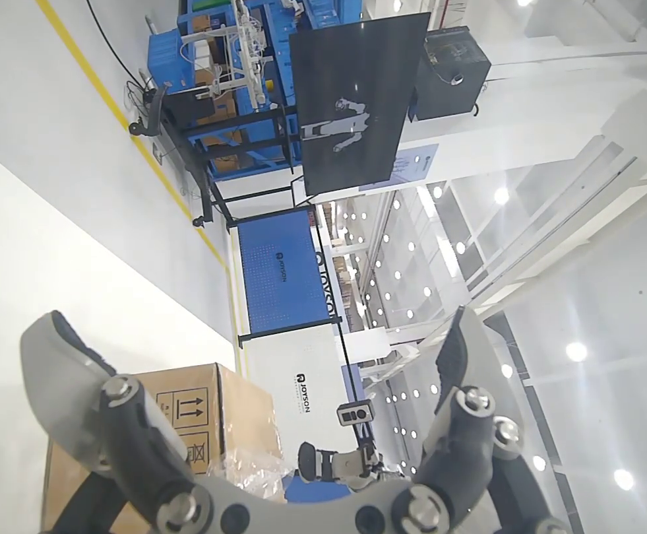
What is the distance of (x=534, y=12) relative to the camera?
13.327 feet

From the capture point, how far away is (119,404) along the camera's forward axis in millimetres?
66

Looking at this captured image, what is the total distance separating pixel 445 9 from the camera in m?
4.639

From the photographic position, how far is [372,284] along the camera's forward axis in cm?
679.2

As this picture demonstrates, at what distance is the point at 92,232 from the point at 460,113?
3.459 metres

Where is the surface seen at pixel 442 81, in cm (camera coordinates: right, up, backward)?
(108.0, 168.4, -303.8)

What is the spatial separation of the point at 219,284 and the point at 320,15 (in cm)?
299.0

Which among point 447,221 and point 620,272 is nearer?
point 620,272

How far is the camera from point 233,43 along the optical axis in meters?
2.694

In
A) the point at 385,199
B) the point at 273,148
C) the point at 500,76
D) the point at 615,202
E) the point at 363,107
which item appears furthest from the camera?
the point at 385,199

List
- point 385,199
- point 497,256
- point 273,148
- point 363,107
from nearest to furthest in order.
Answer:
point 363,107 → point 273,148 → point 497,256 → point 385,199

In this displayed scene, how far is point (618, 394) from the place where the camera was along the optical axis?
4065mm

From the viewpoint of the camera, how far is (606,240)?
4.348 m

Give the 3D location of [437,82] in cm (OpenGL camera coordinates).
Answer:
(103.6, 166.9, -303.4)

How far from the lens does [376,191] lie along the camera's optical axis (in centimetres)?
385.8

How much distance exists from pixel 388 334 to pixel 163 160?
5091 millimetres

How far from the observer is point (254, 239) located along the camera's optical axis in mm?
3810

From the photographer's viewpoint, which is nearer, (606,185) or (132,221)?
(132,221)

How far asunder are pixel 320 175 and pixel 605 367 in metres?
4.689

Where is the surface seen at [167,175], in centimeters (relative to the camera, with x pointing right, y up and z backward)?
(-113.3, 66.5, -229.0)

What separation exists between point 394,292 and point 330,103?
16.609 ft

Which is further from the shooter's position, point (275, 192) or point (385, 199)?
point (385, 199)

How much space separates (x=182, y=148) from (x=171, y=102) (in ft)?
1.053
